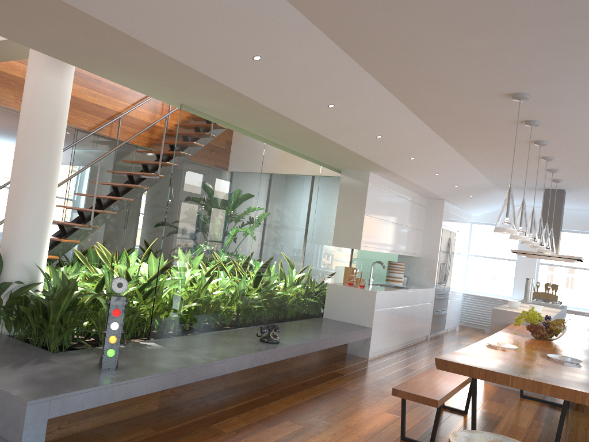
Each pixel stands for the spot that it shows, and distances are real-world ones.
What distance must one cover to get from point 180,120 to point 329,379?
2798 millimetres

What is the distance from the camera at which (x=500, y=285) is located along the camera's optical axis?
10.3m

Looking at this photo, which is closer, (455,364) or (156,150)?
(455,364)

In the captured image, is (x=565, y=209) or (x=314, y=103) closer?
(x=314, y=103)

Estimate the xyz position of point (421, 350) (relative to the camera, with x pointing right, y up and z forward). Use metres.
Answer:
(1.77, -1.80, 7.09)

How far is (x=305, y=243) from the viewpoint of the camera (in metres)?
5.95

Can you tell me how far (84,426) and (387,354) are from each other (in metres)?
4.28

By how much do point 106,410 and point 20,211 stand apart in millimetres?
1620

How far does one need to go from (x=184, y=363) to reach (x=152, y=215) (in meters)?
3.99

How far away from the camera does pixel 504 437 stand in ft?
8.89

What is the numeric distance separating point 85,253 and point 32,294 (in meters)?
1.57

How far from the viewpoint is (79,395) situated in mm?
2686

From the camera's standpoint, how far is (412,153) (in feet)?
18.3

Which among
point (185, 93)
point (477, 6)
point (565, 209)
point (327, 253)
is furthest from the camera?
point (565, 209)

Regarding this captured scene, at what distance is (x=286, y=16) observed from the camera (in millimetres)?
2779

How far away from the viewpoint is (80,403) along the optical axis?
2699mm

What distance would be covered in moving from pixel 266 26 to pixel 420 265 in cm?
630

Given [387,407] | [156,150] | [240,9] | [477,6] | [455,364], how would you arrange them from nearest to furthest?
1. [477,6]
2. [240,9]
3. [455,364]
4. [387,407]
5. [156,150]

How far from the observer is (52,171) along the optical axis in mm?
3892

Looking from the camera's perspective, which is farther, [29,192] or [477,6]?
[29,192]

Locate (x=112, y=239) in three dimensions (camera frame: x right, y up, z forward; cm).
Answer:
(-235, -24, 659)

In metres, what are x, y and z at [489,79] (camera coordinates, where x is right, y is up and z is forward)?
(1.30, 0.94, 3.39)

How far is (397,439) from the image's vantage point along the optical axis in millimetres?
3581
